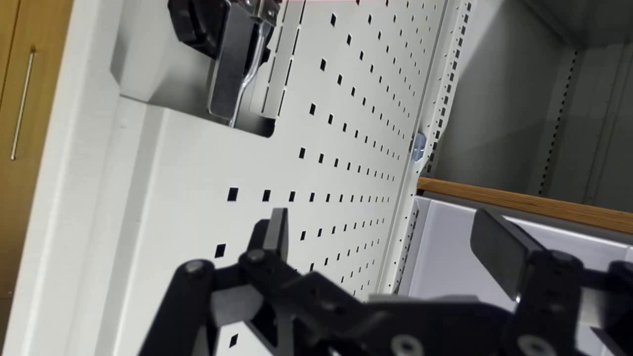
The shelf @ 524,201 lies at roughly 0.531 m from the camera.
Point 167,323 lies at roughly 0.084 m from the camera.
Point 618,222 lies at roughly 0.436 m from the camera.
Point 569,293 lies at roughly 0.091 m from the camera.
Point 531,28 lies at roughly 0.902 m from the camera.
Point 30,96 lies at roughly 2.034 m from the camera.
